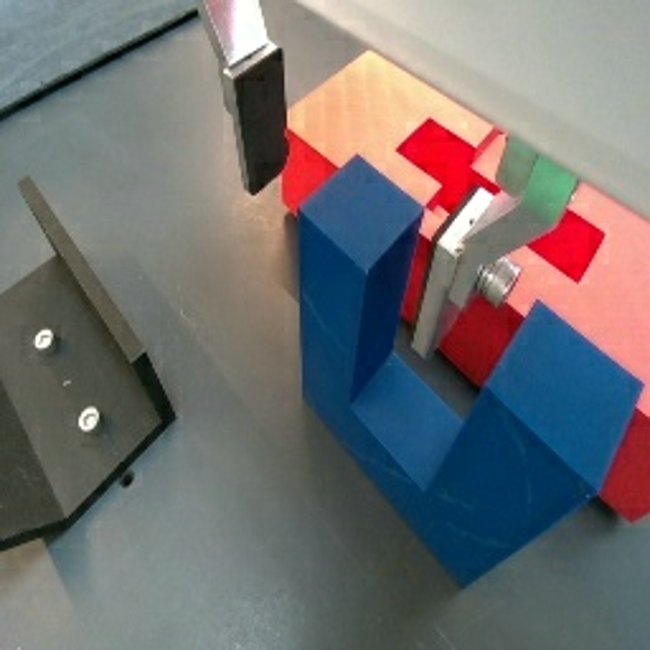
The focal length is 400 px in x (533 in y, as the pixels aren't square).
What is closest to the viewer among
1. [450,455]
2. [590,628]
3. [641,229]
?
[450,455]

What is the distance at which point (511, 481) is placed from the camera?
0.111m

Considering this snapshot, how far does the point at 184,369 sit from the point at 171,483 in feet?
0.157

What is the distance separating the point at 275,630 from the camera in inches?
6.45

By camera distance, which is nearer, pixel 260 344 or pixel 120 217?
pixel 260 344

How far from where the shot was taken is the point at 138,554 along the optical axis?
0.176 m

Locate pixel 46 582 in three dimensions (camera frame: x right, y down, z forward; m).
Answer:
(-0.118, 0.085, 0.171)

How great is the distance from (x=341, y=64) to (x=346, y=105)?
145 mm

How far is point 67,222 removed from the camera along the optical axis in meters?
0.268

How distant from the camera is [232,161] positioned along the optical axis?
0.298 m

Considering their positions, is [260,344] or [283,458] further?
[260,344]

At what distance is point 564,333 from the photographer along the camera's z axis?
108 mm

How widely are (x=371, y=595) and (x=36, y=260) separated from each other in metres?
0.250

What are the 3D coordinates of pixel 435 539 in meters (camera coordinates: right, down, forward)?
(0.050, 0.068, 0.166)

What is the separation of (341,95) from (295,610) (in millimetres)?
211

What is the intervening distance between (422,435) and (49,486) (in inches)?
6.71

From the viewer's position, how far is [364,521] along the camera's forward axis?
0.602 ft

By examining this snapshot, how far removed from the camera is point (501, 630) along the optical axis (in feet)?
0.539

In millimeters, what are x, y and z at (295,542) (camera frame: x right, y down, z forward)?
(-10, 74, 179)

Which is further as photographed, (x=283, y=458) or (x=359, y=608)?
(x=283, y=458)

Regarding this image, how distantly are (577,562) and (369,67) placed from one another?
236mm

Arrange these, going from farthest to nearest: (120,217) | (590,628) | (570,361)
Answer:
1. (120,217)
2. (590,628)
3. (570,361)

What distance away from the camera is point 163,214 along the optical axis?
10.69 inches
